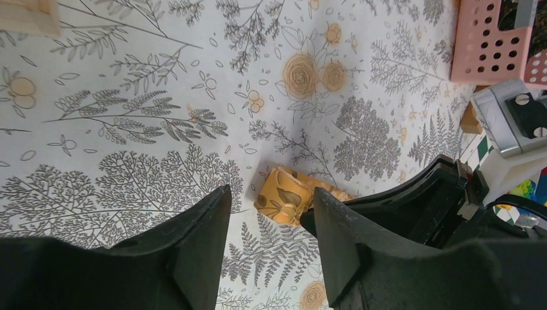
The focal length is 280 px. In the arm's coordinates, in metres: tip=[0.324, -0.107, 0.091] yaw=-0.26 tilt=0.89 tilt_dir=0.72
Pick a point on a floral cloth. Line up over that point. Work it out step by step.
Floral cloth: at (183, 93)
Spot straight below the gripper: (212, 166)
Offset right in the image ~ -0.020 m
Offset up in the image ~ 0.055 m
Image right, in the arm's axes = (cos(yaw), sin(yaw)) = (cos(-0.26), sin(-0.26)) = (0.966, -0.257)
Image up, in the arm's axes = (-sin(yaw), cos(yaw)) = (0.257, 0.966)
Move = offset right * image right + offset up * image up = -0.020 * (0.966, -0.257) + 0.055 * (0.257, 0.966) = (-0.005, 0.058) m
New position = tip + move = (0.324, -0.107) + (-0.005, 0.058) = (0.319, -0.049) m
Distance to move = sqrt((-0.005)**2 + 0.058**2) = 0.058 m
Lined up to begin with (within 0.02 m)? 0.058 >= 0.02, so no
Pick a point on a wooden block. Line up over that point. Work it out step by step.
Wooden block: at (29, 16)
Spot straight below the gripper: (212, 166)
Offset right in the image ~ -0.098 m
Offset up in the image ~ 0.093 m
Image right, in the arm's axes = (cos(yaw), sin(yaw)) = (cos(-0.26), sin(-0.26)) = (0.966, -0.257)
Image up, in the arm's axes = (-sin(yaw), cos(yaw)) = (0.257, 0.966)
Move = offset right * image right + offset up * image up = -0.098 * (0.966, -0.257) + 0.093 * (0.257, 0.966) = (-0.071, 0.115) m
New position = tip + move = (0.324, -0.107) + (-0.071, 0.115) = (0.253, 0.008) m
Distance to move = sqrt((-0.071)**2 + 0.115**2) = 0.135 m
Lined up to begin with (within 0.02 m)? 0.135 >= 0.02, so no
